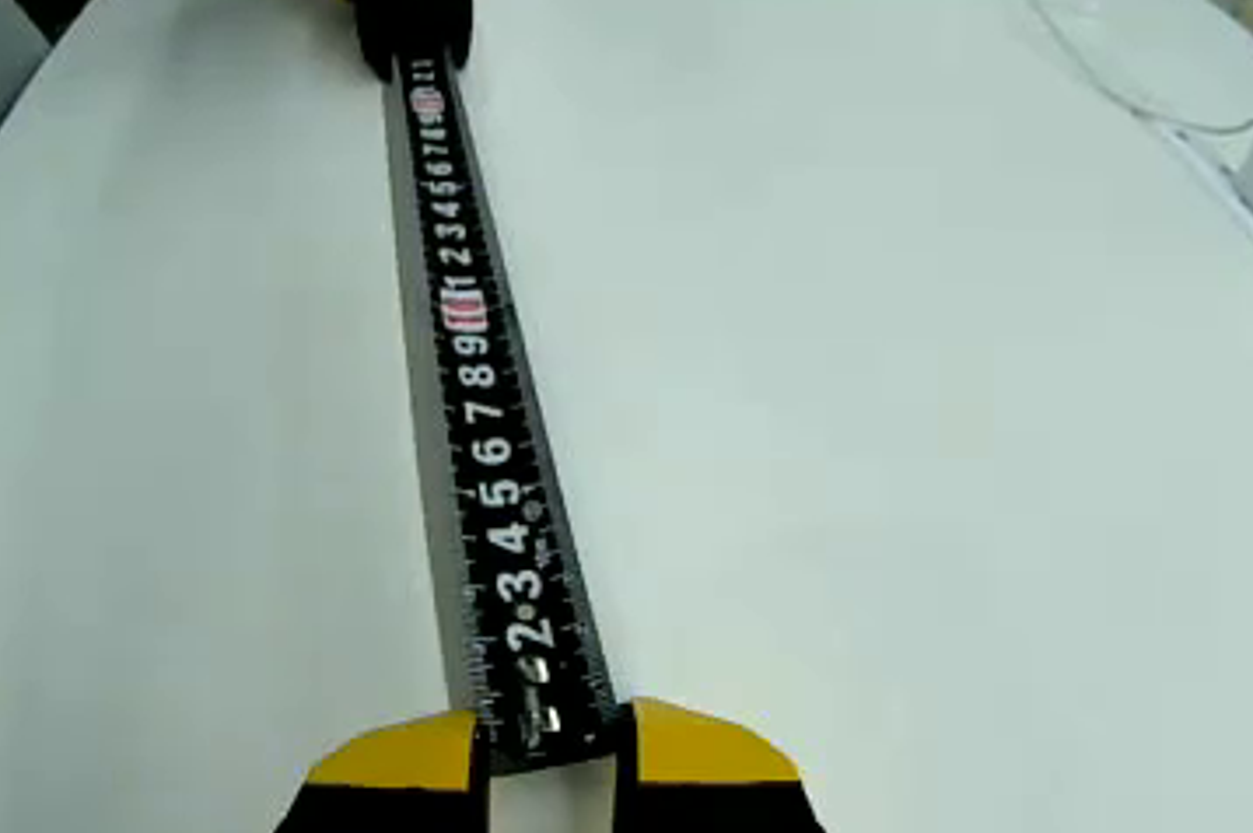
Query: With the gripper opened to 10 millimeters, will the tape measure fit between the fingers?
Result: Nope.
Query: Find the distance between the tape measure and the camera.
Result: 133 millimeters.
